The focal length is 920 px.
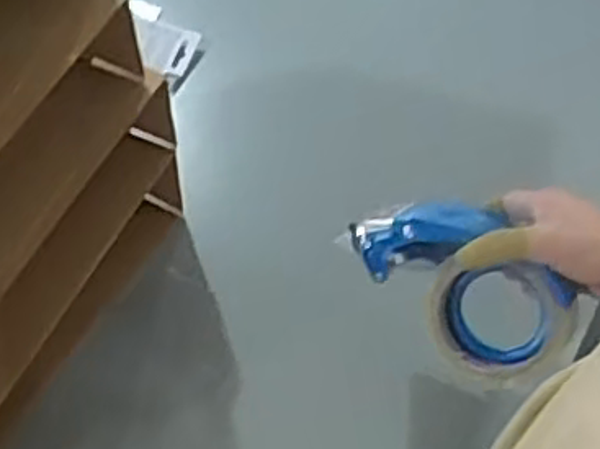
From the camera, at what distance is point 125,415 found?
686mm

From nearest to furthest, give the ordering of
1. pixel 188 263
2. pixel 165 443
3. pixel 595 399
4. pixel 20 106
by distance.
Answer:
pixel 595 399 < pixel 20 106 < pixel 165 443 < pixel 188 263

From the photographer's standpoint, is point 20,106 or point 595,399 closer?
point 595,399

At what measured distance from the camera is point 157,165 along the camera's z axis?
702 millimetres

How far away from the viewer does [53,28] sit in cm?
56.2

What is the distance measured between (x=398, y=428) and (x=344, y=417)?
0.041m

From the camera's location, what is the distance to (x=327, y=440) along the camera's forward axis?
67.9 cm

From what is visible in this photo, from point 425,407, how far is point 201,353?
17.7 centimetres

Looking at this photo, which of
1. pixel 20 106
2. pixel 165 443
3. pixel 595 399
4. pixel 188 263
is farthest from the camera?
pixel 188 263

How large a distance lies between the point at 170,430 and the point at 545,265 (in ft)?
0.985

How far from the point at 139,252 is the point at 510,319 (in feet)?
1.074

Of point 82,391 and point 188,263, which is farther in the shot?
point 188,263

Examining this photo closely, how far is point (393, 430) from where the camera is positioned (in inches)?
26.92

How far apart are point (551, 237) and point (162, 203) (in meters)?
0.331

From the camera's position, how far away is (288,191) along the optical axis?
1.032 m

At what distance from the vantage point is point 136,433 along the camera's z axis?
0.681m

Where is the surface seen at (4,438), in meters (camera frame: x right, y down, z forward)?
(-0.218, 0.158, 0.677)

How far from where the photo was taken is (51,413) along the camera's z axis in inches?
26.81

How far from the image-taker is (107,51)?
0.619 meters

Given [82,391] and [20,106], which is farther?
[82,391]

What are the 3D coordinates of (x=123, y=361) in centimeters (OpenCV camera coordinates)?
(-13.5, 10.5, 70.2)

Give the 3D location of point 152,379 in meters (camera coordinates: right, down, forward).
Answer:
(-0.112, 0.118, 0.700)

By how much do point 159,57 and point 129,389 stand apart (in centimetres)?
34.6
